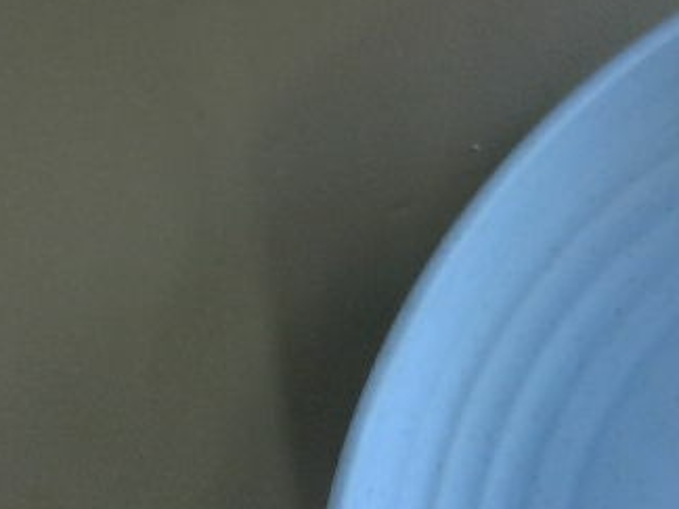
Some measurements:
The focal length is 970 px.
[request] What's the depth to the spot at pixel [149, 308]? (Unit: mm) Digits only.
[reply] 164
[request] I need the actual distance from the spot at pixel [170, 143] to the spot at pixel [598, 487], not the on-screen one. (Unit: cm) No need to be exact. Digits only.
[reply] 9
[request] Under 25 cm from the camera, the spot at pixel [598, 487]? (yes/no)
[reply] Yes
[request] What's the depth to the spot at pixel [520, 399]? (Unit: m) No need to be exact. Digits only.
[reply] 0.16
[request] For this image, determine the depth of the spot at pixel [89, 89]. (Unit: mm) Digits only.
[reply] 162
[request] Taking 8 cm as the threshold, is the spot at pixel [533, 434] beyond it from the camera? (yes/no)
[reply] Yes
